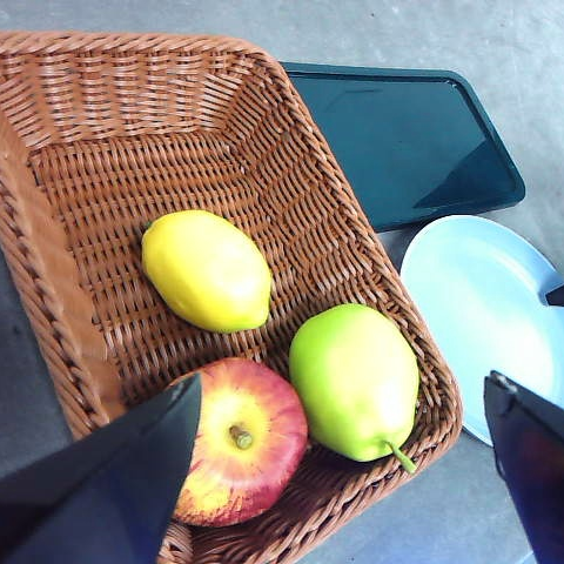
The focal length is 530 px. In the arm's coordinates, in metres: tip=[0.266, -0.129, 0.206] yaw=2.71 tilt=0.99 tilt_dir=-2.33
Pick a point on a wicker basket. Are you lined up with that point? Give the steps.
Wicker basket: at (55, 306)
Going straight down, the gripper lands at: (178, 521)
Error right in the picture: about -0.076 m
Error up in the picture: about 0.073 m
Picture right, in the arm's axes = (cos(yaw), sin(yaw)) = (cos(2.71), sin(2.71)) = (-0.908, 0.418)
Picture up, in the arm's axes = (-sin(yaw), cos(yaw)) = (-0.418, -0.908)
Move = error right * picture right + error up * picture up = -0.076 * (-0.908, 0.418) + 0.073 * (-0.418, -0.908) = (0.038, -0.098) m
New position = tip + move = (0.266, -0.129) + (0.038, -0.098) = (0.304, -0.227) m
Length of the move = sqrt(0.038^2 + (-0.098)^2) = 0.105 m
Lined up (within 0.02 m)? 0.105 >= 0.02, so no
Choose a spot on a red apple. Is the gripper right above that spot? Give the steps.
Red apple: at (243, 436)
Going straight down, the gripper lands at: (178, 521)
Error right in the picture: about 0.011 m
Error up in the picture: about 0.027 m
Picture right, in the arm's axes = (cos(yaw), sin(yaw)) = (cos(2.71), sin(2.71)) = (-0.908, 0.418)
Picture up, in the arm's axes = (-sin(yaw), cos(yaw)) = (-0.418, -0.908)
Move = error right * picture right + error up * picture up = 0.011 * (-0.908, 0.418) + 0.027 * (-0.418, -0.908) = (-0.021, -0.020) m
New position = tip + move = (0.266, -0.129) + (-0.021, -0.020) = (0.245, -0.149) m
Length of the move = sqrt((-0.021)^2 + (-0.020)^2) = 0.029 m
Lined up (within 0.02 m)? 0.029 >= 0.02, so no
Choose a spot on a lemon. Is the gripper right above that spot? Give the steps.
Lemon: at (208, 270)
Going straight down, the gripper lands at: (178, 521)
Error right in the picture: about -0.015 m, after correcting for the viewing angle (in raw pixels, the point is right of the landing spot)
Error up in the picture: about 0.110 m
Picture right, in the arm's axes = (cos(yaw), sin(yaw)) = (cos(2.71), sin(2.71)) = (-0.908, 0.418)
Picture up, in the arm's axes = (-sin(yaw), cos(yaw)) = (-0.418, -0.908)
Move = error right * picture right + error up * picture up = -0.015 * (-0.908, 0.418) + 0.110 * (-0.418, -0.908) = (-0.032, -0.106) m
New position = tip + move = (0.266, -0.129) + (-0.032, -0.106) = (0.234, -0.235) m
Length of the move = sqrt((-0.032)^2 + (-0.106)^2) = 0.111 m
Lined up (within 0.02 m)? 0.111 >= 0.02, so no
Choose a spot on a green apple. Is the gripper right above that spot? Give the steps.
Green apple: at (354, 376)
Going straight down, the gripper lands at: (178, 521)
Error right in the picture: about 0.060 m
Error up in the picture: about 0.059 m
Picture right, in the arm's axes = (cos(yaw), sin(yaw)) = (cos(2.71), sin(2.71)) = (-0.908, 0.418)
Picture up, in the arm's axes = (-sin(yaw), cos(yaw)) = (-0.418, -0.908)
Move = error right * picture right + error up * picture up = 0.060 * (-0.908, 0.418) + 0.059 * (-0.418, -0.908) = (-0.079, -0.028) m
New position = tip + move = (0.266, -0.129) + (-0.079, -0.028) = (0.187, -0.157) m
Length of the move = sqrt((-0.079)^2 + (-0.028)^2) = 0.084 m
Lined up (within 0.02 m)? 0.084 >= 0.02, so no
